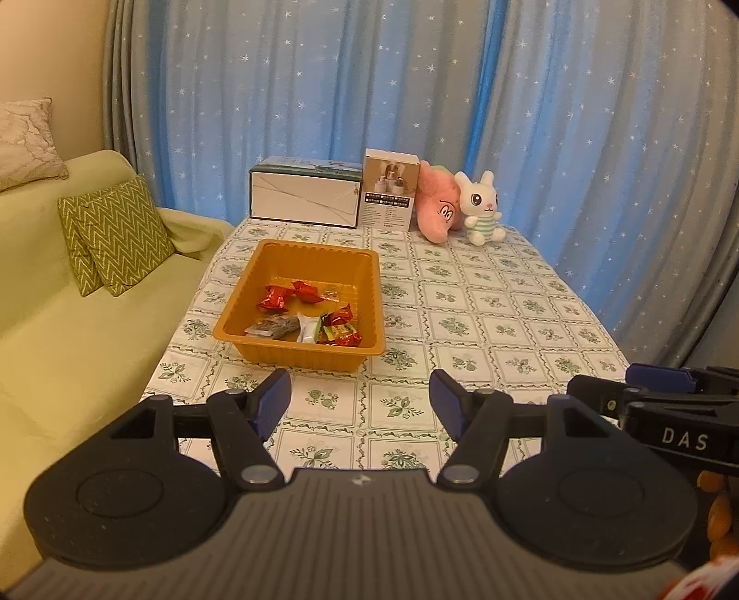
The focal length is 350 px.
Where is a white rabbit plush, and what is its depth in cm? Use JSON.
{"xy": [478, 199], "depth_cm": 80.1}
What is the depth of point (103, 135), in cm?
118.3
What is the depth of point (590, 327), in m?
0.605
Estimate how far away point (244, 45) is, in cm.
94.3
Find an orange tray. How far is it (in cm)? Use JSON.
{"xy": [350, 272], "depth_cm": 62.5}
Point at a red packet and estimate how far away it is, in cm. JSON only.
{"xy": [275, 301], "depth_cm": 52.6}
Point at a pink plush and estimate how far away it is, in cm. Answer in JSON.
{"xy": [437, 192], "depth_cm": 83.5}
